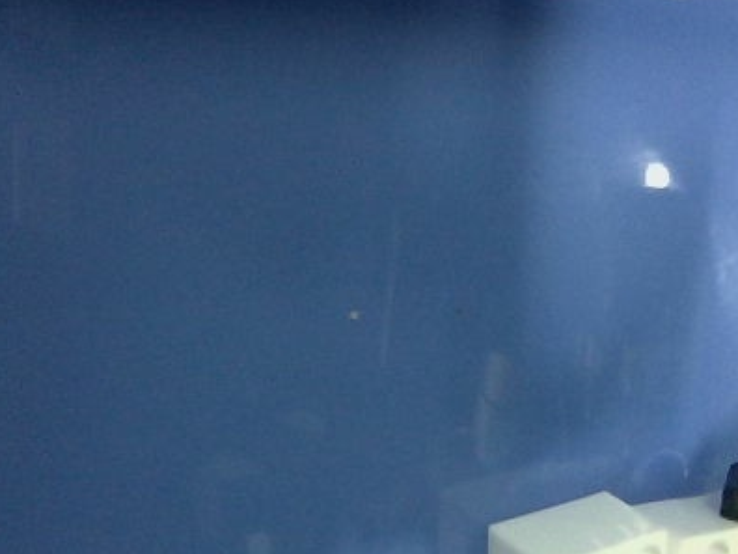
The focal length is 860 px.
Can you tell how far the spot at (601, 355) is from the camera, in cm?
18.0 centimetres
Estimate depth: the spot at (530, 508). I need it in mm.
180 millimetres
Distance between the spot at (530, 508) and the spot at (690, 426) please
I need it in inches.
1.9 inches
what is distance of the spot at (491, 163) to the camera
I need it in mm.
157 millimetres
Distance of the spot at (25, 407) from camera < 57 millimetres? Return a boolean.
False
